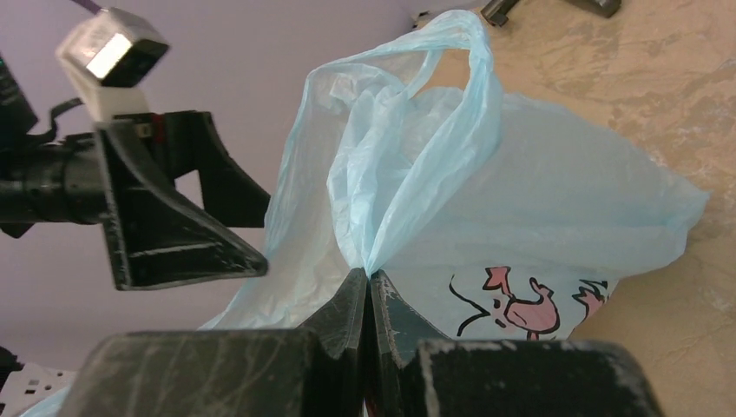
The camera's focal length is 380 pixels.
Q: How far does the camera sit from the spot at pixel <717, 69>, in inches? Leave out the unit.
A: 13.2
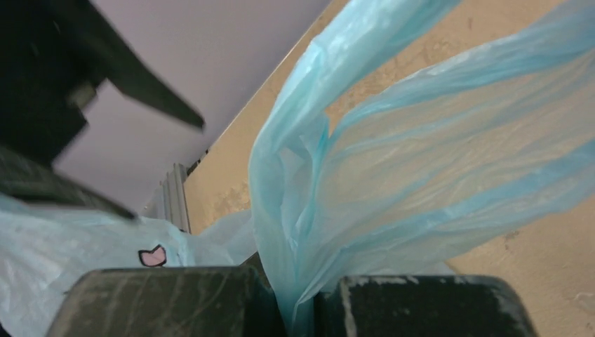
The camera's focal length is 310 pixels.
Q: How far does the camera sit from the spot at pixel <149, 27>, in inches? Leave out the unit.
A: 20.6
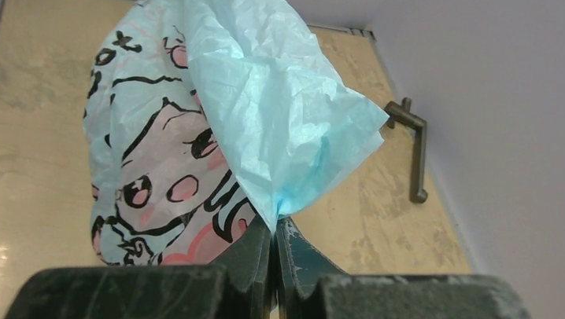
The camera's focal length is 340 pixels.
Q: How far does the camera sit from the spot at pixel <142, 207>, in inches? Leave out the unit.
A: 7.7
